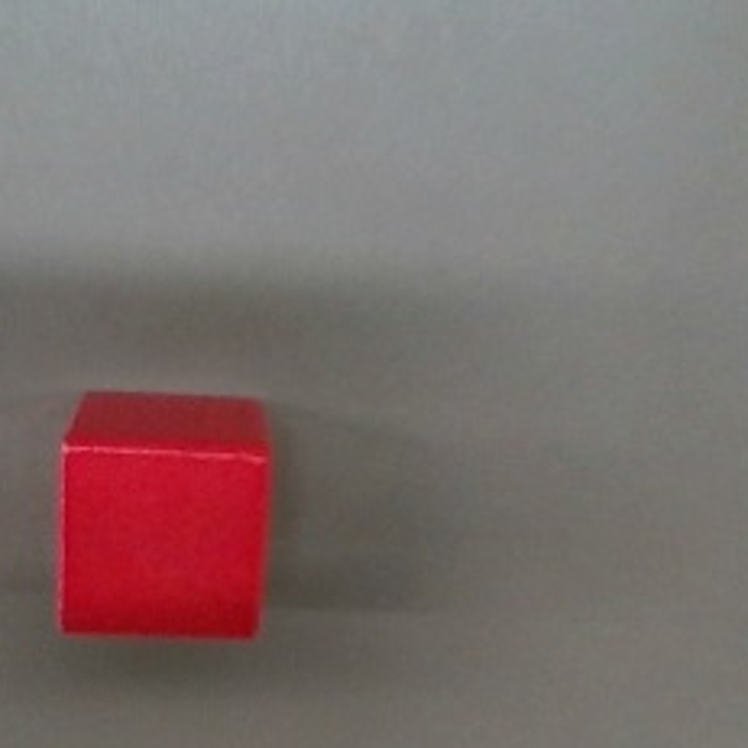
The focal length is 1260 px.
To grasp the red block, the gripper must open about 2.0 in.
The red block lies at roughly 11.5 in from the camera.
